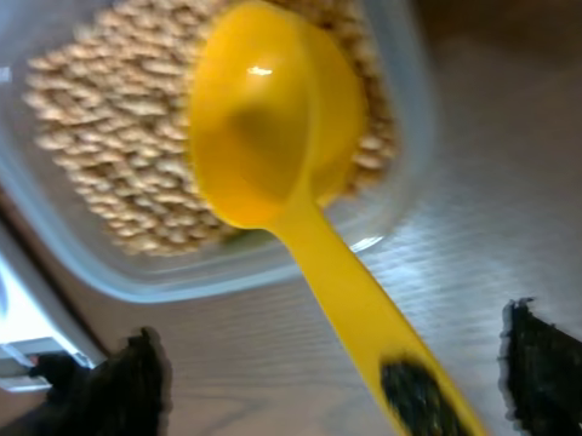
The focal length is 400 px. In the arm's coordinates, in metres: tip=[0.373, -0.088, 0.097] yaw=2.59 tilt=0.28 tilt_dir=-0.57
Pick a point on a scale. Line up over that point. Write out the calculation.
Scale: pixel (17, 326)
Spot straight below the gripper: (383, 198)
Offset right in the image ≈ -0.274 m
Offset up in the image ≈ -0.132 m
Image right, in the arm's axes = (cos(yaw), sin(yaw)) = (cos(2.59), sin(2.59)) = (-0.852, 0.524)
Image up, in the arm's axes = (-sin(yaw), cos(yaw)) = (-0.524, -0.852)
Move = offset right * image right + offset up * image up = -0.274 * (-0.852, 0.524) + (-0.132) * (-0.524, -0.852) = (0.303, -0.031) m
Target = tip + move = (0.373, -0.088) + (0.303, -0.031) = (0.676, -0.119) m
Distance to move = sqrt(0.303^2 + (-0.031)^2) = 0.305 m
Lined up before the move (within 0.02 m)? 0.305 >= 0.02, so no
